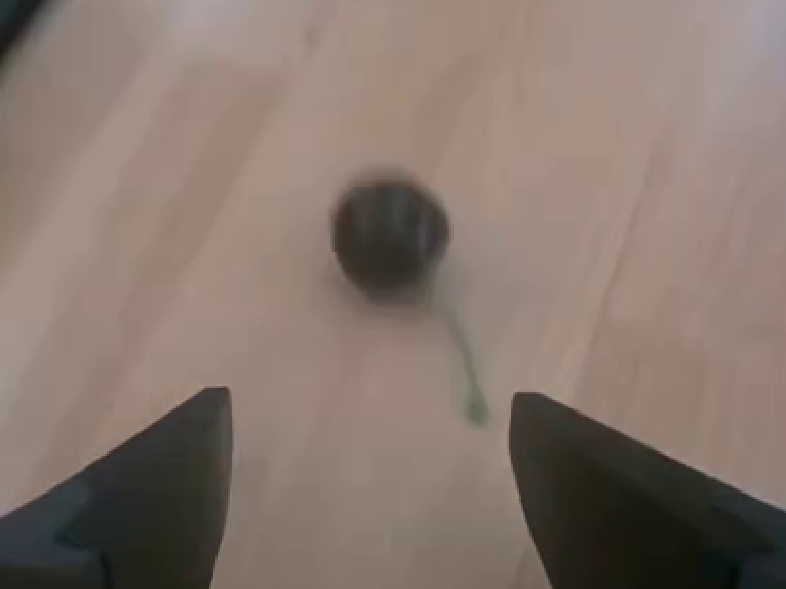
the dark cherry at column 388, row 220 along-axis offset from the jaw tips - 1.9in.
end effector lateral offset to the dark cherry at column 388, row 220 - 0.2in right.
Image up/down needed from the gripper axis for the dark cherry at column 388, row 220 - Up.
